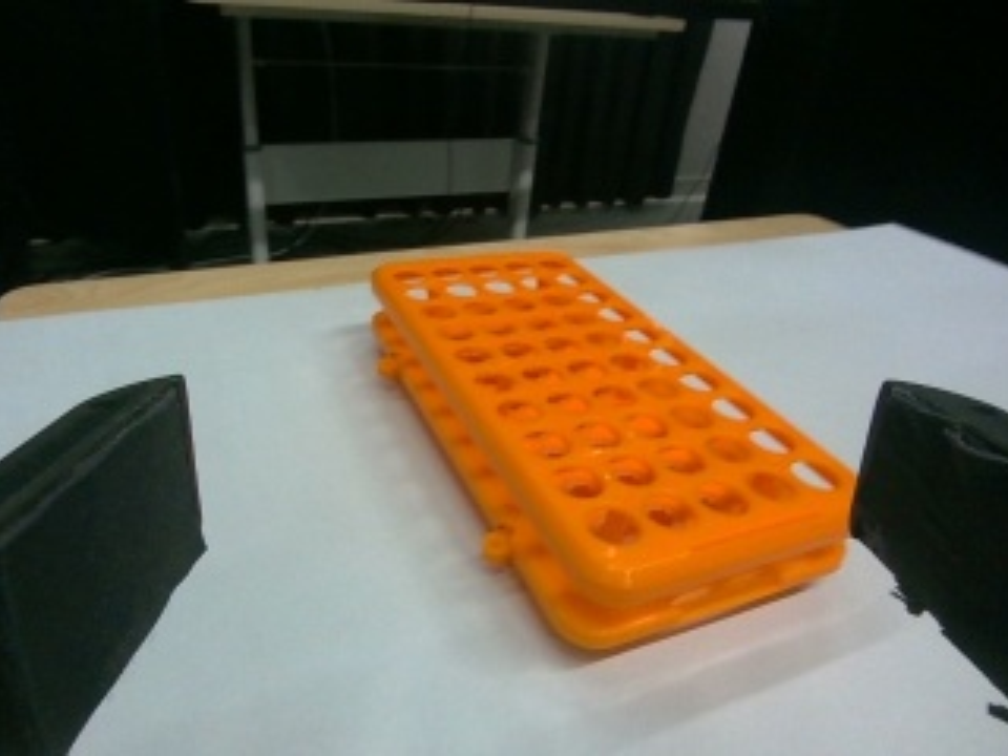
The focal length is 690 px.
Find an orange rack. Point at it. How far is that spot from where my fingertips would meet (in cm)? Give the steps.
Where the fingertips would meet: at (518, 424), depth ≈ 11.4 cm
Orange rack: at (663, 499), depth ≈ 23.6 cm
Forward = object depth − fingertip depth = 23.6 − 11.4 = 12.2 cm
Right of the fingertips ≈ 6.0 cm
Down from the fingertips ≈ 3.4 cm
Straight-line distance = √(forward² + right² + down²) = √(12.2² + 6.0² + 3.4²) = 14.0 cm
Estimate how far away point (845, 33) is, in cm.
128.9
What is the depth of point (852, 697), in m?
0.229
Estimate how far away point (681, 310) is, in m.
0.482
